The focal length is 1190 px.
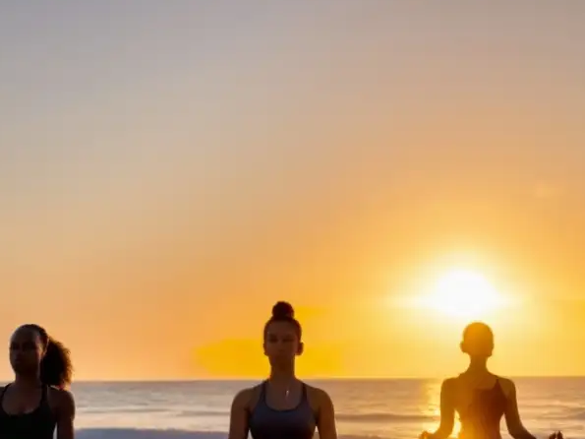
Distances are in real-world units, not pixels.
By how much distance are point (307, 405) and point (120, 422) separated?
3025 centimetres

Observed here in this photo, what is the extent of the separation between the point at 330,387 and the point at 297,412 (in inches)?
2053

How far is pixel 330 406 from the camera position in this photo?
836 centimetres

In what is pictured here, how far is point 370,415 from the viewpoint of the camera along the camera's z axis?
3658 cm

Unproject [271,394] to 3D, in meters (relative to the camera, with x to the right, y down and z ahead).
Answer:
(-0.14, 1.22, 8.23)

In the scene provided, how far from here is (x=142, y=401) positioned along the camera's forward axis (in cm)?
4909

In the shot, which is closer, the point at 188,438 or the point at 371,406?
the point at 188,438

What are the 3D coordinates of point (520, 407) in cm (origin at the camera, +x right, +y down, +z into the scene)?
(763, 631, 3975)

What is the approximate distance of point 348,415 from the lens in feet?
117

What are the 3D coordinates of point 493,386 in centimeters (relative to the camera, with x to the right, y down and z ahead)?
(181, 151, 1073)

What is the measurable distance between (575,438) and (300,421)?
18947mm

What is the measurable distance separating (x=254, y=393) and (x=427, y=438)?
2.50 m

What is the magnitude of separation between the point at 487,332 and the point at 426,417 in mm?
23292

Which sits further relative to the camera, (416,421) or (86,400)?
(86,400)

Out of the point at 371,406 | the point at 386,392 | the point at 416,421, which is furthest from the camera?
the point at 386,392

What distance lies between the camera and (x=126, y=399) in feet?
164

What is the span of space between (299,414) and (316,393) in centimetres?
20

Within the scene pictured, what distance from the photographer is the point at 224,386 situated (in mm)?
59017

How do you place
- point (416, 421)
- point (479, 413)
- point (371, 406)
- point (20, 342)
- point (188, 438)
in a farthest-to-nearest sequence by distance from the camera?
point (371, 406) > point (416, 421) > point (188, 438) > point (479, 413) > point (20, 342)

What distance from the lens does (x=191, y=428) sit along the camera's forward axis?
32224mm

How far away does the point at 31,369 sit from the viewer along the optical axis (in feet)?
27.3

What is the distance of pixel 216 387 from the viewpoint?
5776 centimetres
